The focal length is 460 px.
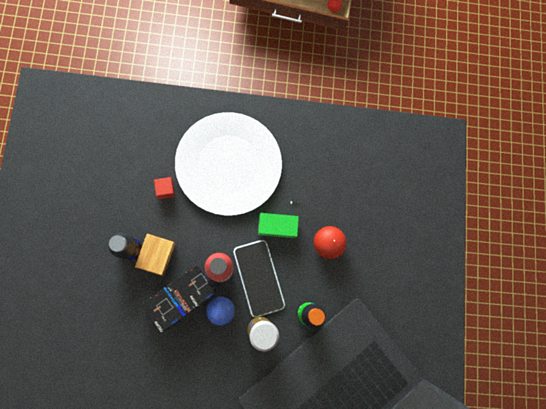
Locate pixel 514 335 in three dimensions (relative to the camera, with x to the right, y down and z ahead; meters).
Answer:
(1.043, 0.563, 1.967)

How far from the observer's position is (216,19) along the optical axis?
210.9 cm

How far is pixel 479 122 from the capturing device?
83.96 inches

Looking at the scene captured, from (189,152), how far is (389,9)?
1634 millimetres

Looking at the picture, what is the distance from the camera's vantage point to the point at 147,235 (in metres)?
0.941

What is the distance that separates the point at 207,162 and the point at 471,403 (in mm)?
1607

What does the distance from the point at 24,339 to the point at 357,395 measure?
2.244ft

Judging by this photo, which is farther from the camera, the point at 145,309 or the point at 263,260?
the point at 263,260

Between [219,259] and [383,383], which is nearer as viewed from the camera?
[219,259]

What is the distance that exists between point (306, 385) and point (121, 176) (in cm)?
58.9

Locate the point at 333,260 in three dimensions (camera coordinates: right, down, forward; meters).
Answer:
(0.132, 0.123, 0.999)

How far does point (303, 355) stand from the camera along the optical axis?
0.945 m

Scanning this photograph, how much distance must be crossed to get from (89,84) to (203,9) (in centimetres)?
126.5

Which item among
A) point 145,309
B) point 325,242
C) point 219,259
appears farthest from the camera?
point 325,242

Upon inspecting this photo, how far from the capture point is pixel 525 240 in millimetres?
2048

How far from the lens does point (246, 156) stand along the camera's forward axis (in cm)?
101.9

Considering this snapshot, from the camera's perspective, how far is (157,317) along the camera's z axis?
880mm

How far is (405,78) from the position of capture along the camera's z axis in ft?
7.020

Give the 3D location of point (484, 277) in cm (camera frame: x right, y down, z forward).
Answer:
(92.7, 31.9, 200.1)

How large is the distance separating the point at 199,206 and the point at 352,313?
398 millimetres

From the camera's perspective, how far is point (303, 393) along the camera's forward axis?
93.2cm

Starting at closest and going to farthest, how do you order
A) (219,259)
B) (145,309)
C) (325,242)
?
(219,259)
(145,309)
(325,242)
